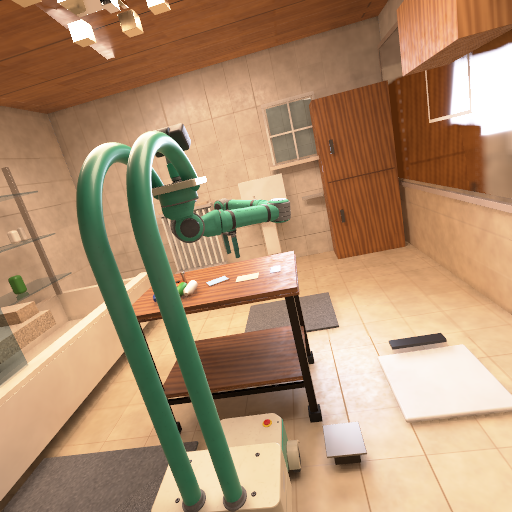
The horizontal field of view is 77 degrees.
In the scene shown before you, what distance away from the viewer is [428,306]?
2.626 m

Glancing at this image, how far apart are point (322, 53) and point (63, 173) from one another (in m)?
3.765

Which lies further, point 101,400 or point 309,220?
point 309,220

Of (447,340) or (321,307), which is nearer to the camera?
(447,340)

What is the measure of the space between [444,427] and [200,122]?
4081mm

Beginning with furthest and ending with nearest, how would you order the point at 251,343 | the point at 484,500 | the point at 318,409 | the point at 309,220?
the point at 309,220, the point at 251,343, the point at 318,409, the point at 484,500

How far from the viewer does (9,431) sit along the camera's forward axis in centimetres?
172.2

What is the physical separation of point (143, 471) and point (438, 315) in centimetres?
225.4

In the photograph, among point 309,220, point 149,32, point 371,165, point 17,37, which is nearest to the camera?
point 17,37

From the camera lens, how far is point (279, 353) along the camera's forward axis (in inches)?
76.97

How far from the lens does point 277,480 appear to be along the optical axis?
1.061m

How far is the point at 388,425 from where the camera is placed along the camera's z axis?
165.0 cm

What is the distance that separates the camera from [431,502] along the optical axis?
4.172ft

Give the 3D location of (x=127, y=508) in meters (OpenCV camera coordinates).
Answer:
(-0.610, 1.198, 1.522)

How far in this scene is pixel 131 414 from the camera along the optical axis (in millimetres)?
2200

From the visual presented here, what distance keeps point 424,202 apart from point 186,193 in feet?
9.928

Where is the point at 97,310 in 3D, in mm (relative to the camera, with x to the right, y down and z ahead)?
(-1346, 463, 2723)

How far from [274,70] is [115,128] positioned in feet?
7.366

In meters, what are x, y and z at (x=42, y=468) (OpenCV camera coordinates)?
(-1.256, 1.250, 1.887)

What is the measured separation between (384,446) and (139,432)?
1.445 metres

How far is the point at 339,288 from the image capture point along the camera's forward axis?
10.969 feet

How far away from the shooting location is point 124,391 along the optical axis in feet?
8.127

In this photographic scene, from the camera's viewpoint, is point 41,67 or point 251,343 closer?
point 251,343
